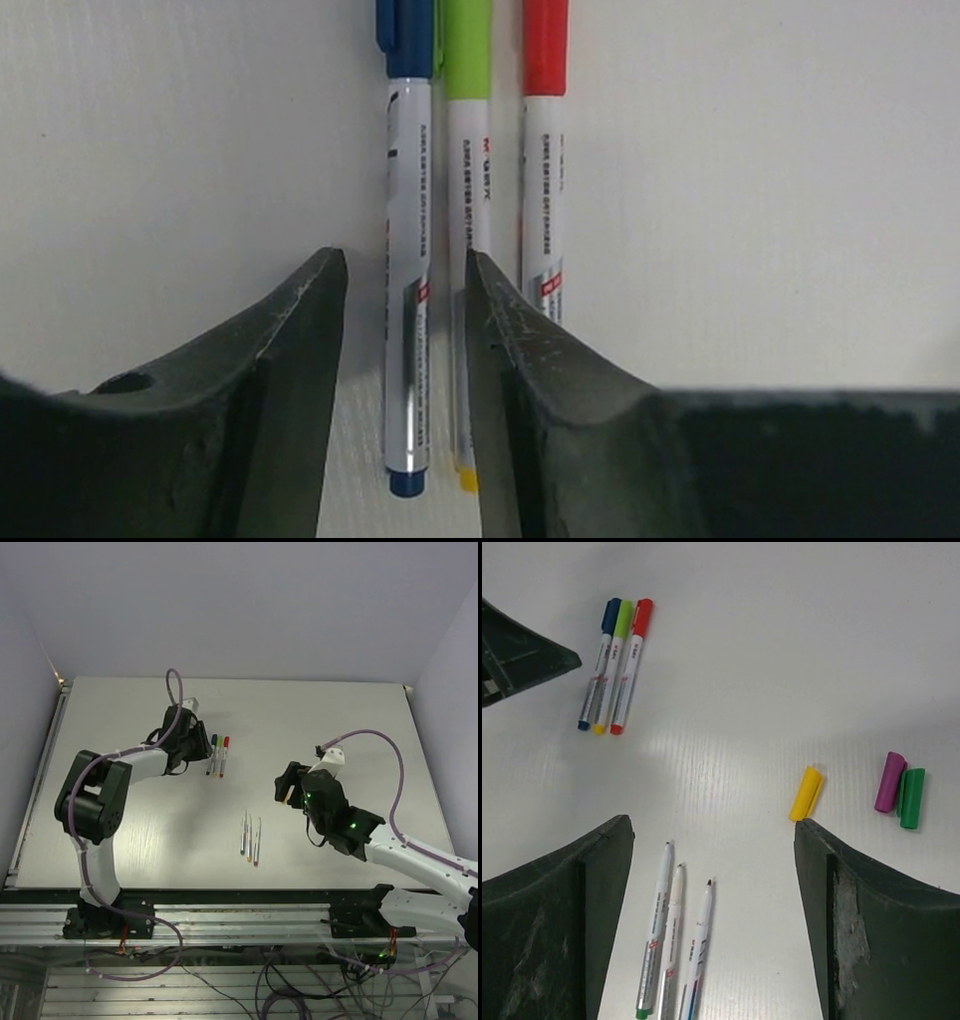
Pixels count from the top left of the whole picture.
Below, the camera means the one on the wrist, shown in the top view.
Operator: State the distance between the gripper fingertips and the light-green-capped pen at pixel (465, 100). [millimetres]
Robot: That's about 40 mm.
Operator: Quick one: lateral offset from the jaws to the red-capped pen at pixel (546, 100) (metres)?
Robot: It comes to 0.027 m to the right.
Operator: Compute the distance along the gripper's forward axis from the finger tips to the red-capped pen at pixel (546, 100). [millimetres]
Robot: 42 mm more.
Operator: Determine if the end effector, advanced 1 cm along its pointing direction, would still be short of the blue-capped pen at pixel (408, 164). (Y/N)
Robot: Y
